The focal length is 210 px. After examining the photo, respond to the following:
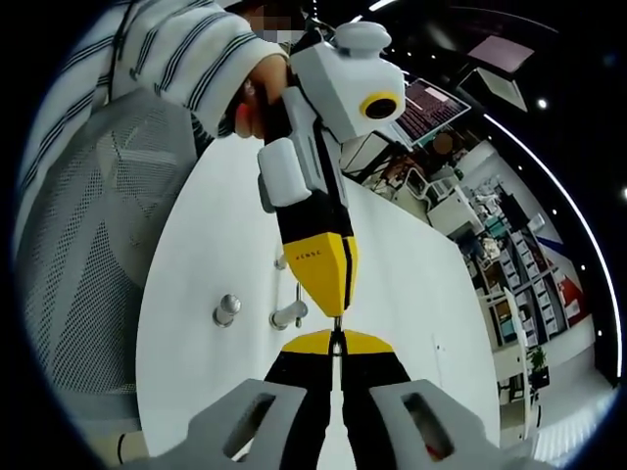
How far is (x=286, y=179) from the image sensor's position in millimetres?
94

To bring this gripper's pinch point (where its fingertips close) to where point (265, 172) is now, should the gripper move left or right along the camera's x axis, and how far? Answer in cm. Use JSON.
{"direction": "left", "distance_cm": 3.4}

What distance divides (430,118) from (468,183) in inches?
222.64

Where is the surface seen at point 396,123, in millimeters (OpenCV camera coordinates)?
(230, -385, 588)

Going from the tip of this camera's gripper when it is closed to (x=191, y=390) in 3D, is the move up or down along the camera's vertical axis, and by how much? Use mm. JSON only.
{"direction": "down", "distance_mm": 98}

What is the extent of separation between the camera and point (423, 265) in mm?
583

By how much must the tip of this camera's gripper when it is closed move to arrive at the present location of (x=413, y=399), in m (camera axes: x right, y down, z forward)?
(0.024, -0.010, -0.077)

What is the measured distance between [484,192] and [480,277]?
2.629 m

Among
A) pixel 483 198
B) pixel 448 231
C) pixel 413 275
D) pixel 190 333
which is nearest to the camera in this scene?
pixel 190 333

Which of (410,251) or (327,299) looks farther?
(410,251)

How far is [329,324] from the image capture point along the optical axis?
0.295m

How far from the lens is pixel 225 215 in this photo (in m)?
0.289

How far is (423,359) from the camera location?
1.204 feet

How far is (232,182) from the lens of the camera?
12.98 inches

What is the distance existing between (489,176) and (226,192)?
246.47 inches

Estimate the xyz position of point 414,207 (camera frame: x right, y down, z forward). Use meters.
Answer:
(1.436, -0.535, 3.170)

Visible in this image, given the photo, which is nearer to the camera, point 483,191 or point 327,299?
point 327,299

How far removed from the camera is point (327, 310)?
0.365 feet

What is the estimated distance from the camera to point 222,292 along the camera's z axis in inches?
9.03

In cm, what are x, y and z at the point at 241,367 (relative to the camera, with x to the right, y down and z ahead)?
(-9.8, 14.7, 19.1)

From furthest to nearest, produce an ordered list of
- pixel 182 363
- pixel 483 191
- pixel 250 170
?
pixel 483 191 > pixel 250 170 > pixel 182 363

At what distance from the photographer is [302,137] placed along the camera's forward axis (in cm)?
9.6

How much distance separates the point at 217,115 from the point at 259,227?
0.221 metres

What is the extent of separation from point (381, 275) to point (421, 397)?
397mm

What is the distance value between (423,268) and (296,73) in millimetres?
596

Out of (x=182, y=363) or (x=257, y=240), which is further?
(x=257, y=240)

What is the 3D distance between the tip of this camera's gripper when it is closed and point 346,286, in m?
0.034
